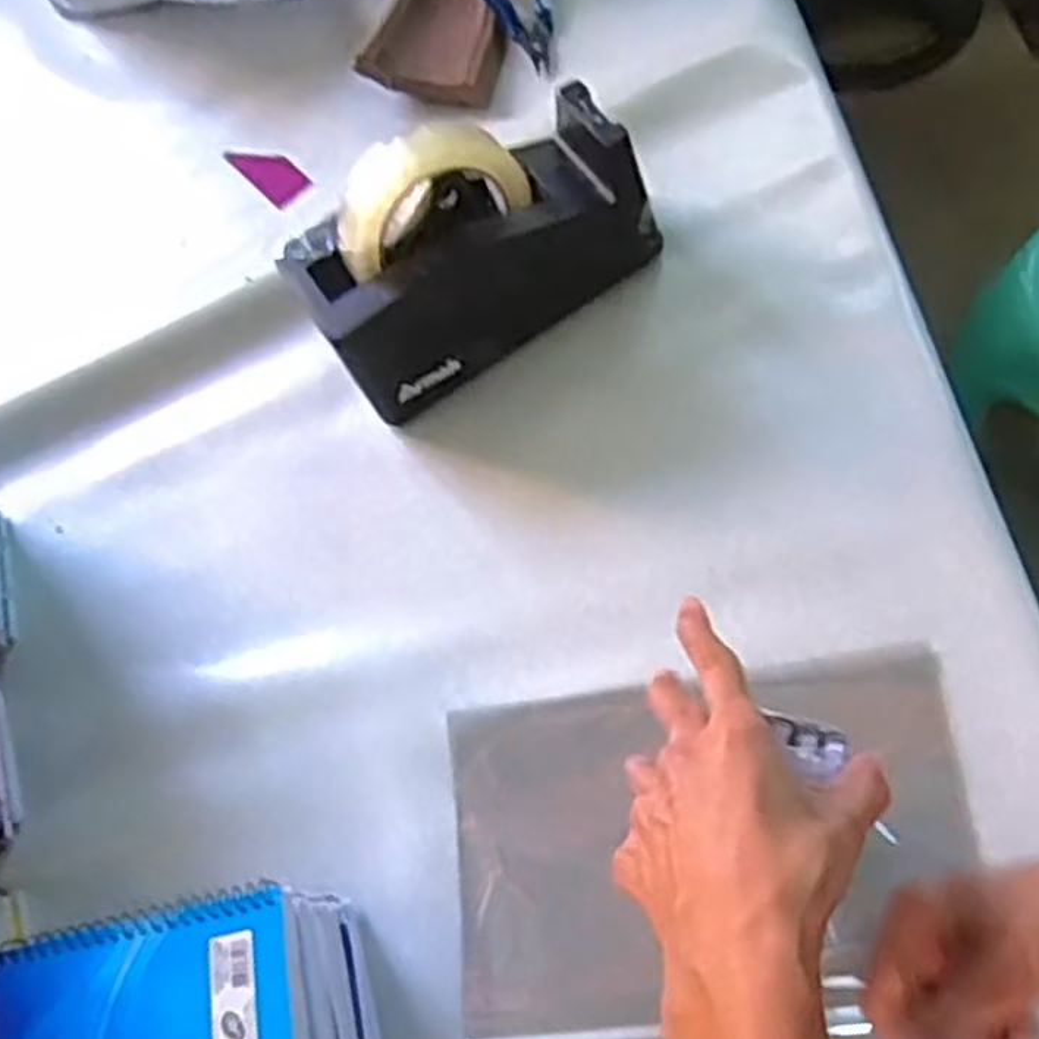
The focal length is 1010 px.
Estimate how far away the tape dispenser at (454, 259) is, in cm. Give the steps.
Edges: (321, 334), (631, 138)
True span ≈ 20.5 cm
Span in pixels = √((631 - 321)² + (334 - 138)²) = 367 px
Distance = focal length · true span / span in pixels = 1010 · 20.5 / 367 = 56.4 cm
